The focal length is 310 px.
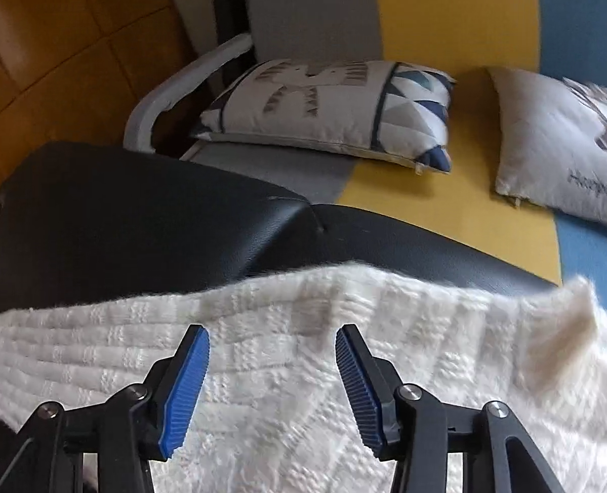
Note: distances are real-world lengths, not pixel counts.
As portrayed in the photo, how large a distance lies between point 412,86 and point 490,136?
0.212 m

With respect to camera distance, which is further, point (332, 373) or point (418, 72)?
point (418, 72)

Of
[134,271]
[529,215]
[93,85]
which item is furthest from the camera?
[93,85]

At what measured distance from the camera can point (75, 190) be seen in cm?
36.3

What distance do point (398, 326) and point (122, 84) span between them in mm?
1233

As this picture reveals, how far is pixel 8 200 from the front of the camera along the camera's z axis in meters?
0.452

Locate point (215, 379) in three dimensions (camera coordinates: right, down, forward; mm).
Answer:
(-44, 69, 147)

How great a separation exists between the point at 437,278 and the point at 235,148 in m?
0.583

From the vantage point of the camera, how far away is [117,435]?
52mm

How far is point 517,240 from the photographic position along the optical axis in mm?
394

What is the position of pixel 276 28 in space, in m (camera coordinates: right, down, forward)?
(-0.055, -0.587, 0.687)

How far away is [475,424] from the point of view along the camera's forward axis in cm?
6.6

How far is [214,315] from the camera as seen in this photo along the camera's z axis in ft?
0.558

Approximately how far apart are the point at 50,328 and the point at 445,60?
0.815 m

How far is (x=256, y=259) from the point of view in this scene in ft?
0.712

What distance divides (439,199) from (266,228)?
0.346m

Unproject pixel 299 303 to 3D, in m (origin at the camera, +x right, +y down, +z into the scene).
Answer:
(-0.002, 0.029, 0.159)

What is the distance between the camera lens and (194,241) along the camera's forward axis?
0.795ft

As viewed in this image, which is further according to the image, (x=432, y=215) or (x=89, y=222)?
(x=432, y=215)

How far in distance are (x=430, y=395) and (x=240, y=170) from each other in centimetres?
58.6

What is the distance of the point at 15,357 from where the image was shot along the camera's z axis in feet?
0.559

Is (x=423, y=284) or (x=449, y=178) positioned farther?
(x=449, y=178)

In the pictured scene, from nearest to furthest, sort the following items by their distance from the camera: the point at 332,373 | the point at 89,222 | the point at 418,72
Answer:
the point at 332,373 → the point at 89,222 → the point at 418,72
